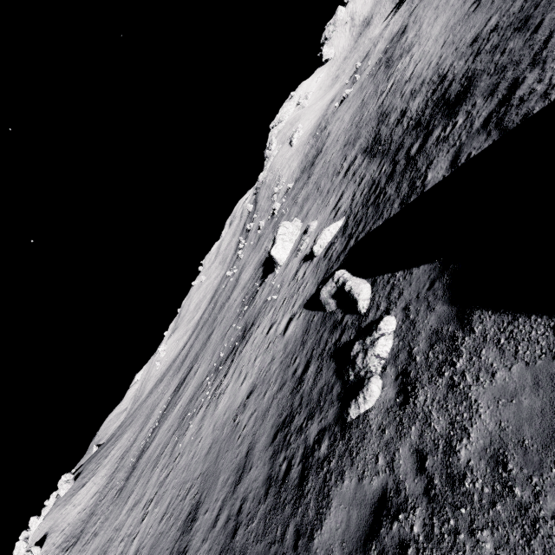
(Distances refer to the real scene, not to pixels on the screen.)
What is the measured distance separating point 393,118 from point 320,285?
16.2 metres

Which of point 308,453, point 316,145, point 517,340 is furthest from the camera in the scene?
point 316,145

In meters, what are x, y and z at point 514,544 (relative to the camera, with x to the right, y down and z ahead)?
(2.95, 3.32, 3.45)

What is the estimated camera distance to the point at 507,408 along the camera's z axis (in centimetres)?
428

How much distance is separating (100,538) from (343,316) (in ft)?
123

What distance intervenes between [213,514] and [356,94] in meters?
61.1

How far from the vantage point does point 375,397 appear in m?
6.90

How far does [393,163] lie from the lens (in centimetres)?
1598

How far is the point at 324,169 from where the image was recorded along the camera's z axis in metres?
38.7

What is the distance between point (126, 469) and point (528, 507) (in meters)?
51.9

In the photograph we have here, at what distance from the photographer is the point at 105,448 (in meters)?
71.2

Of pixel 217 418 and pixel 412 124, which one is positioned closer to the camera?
pixel 412 124

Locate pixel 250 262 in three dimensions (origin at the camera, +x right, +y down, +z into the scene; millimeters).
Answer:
(-5574, -3097, 56625)

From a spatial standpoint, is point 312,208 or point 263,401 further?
point 312,208

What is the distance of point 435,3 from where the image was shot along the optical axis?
3322 centimetres

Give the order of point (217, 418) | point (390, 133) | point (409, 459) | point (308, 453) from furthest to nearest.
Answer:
point (390, 133) → point (217, 418) → point (308, 453) → point (409, 459)

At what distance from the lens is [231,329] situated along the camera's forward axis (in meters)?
33.0

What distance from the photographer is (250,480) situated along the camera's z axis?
1058 centimetres

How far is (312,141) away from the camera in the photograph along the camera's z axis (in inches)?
2936

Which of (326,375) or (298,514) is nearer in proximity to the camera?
(298,514)

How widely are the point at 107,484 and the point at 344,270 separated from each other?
187ft

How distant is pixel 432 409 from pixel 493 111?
991 cm

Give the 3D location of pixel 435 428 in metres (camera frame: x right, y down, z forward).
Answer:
(2.93, 2.81, 5.14)
